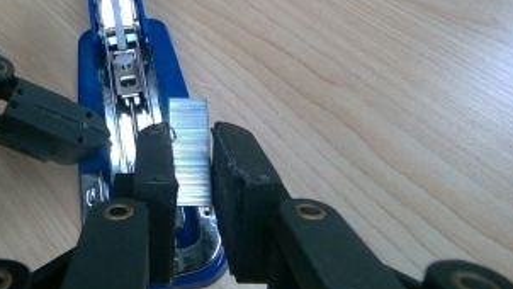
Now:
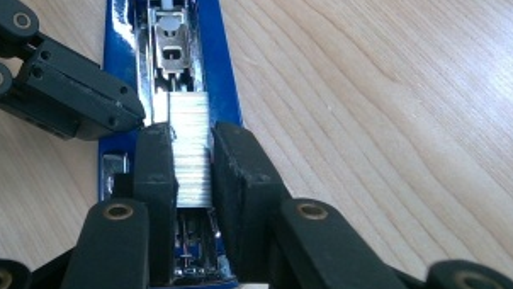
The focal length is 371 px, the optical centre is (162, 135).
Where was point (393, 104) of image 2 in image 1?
[336, 103]
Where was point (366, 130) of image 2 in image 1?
[314, 128]
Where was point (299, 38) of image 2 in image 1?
[246, 61]
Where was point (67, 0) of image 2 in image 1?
[46, 58]
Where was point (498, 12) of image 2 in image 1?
[415, 17]
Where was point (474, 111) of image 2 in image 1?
[410, 99]
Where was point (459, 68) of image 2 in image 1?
[390, 66]
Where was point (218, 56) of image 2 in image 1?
[174, 83]
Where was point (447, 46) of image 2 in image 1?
[376, 50]
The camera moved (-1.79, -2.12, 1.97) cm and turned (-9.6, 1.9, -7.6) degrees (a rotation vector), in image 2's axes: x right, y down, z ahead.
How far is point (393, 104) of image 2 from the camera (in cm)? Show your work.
Same point in image 1: (336, 103)
Lens distortion: small
Corrected for the turn = (336, 103) rotated by (9.6, -1.9, 7.6) degrees = (332, 63)
Disparity in x = 332 − 393 = -61 px
Pixels from centre = 332 − 162 = 170 px
Depth = (focal length × move right − pixels from centre × move ahead) / disparity = (371 × (-1.79) − 170 × 1.97) / (-61) = (-664.09 − 334.9) / (-61) = -998.99 / (-61) = 16.4 cm
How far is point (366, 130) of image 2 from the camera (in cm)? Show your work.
Same point in image 1: (314, 128)
Lens distortion: small
Corrected for the turn = (314, 128) rotated by (9.6, -1.9, 7.6) degrees = (305, 85)
Disparity in x = 305 − 366 = -61 px
Pixels from centre = 305 − 162 = 143 px
Depth = (focal length × move right − pixels from centre × move ahead) / disparity = (371 × (-1.79) − 143 × 1.97) / (-61) = (-664.09 − 281.71) / (-61) = -945.8 / (-61) = 15.5 cm
